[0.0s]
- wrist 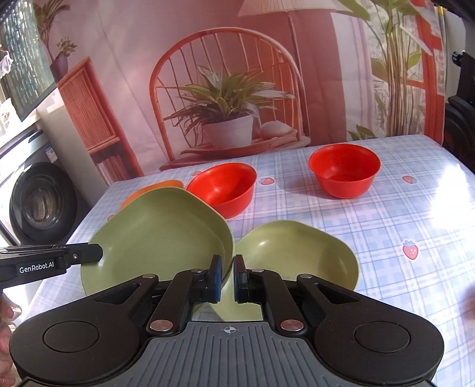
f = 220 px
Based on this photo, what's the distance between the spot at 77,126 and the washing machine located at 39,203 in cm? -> Roughly 90.1 cm in a straight line.
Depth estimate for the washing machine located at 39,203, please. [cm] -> The camera is 108.6 cm from the washing machine located at 39,203.
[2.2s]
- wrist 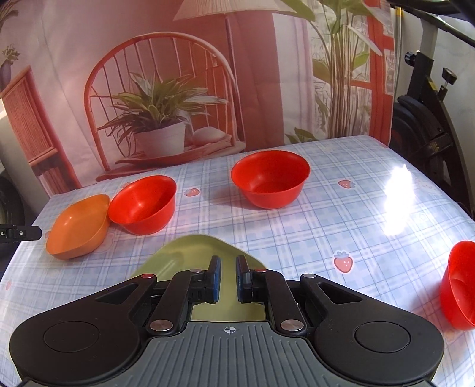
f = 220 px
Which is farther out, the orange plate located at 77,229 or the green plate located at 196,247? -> My answer is the orange plate.
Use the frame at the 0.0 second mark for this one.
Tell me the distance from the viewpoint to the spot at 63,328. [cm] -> The spot at 63,328 sits about 4.5 cm away.
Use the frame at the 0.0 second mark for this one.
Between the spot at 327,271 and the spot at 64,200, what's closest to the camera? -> The spot at 327,271, by the look of it.
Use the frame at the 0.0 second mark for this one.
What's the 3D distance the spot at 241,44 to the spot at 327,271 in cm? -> Estimated: 51.2 cm.
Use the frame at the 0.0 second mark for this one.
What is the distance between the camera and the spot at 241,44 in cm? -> 42.9 cm from the camera.
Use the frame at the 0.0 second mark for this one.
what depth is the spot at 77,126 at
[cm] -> Its depth is about 61.5 cm.
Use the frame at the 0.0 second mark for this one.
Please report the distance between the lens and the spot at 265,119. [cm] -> The camera is 56.2 cm from the spot at 265,119.
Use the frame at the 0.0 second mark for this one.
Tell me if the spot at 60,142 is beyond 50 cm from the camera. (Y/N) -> Y
